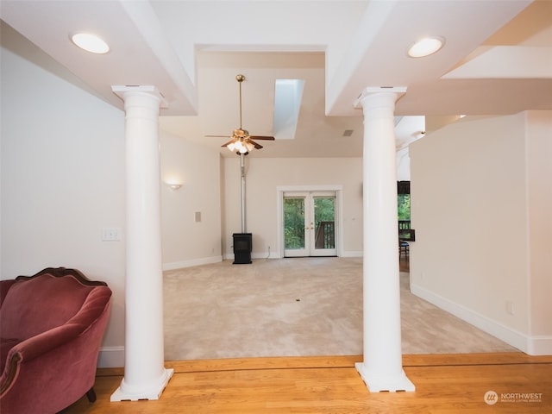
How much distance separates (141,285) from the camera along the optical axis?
1.85 metres

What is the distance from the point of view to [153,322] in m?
1.89

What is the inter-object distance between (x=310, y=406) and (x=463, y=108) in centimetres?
277

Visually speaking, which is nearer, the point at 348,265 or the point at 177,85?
the point at 177,85

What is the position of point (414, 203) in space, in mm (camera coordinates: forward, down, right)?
(3969, -62, 2201)

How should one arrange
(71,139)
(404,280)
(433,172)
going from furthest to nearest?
(404,280)
(433,172)
(71,139)

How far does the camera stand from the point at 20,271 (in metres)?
2.16

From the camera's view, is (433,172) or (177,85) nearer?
(177,85)

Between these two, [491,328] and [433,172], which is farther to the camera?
[433,172]

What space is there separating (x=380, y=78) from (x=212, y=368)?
2.68 metres

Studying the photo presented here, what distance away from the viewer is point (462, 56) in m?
1.46

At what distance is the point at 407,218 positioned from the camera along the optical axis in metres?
8.24

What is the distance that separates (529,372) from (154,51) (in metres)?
3.69

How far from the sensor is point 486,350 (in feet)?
7.91

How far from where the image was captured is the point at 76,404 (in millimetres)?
1814

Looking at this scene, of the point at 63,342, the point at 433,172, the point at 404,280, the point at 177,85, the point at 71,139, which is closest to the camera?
the point at 63,342

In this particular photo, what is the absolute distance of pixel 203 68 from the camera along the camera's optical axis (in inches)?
164

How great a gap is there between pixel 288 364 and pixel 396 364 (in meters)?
0.89

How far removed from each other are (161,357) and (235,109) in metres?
4.56

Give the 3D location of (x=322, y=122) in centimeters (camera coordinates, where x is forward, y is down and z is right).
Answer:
(580, -197, 107)

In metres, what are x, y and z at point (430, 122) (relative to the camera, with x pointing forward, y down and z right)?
(3.99, -1.36, 2.48)

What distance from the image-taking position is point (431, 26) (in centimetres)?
123

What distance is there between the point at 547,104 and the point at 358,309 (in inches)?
116
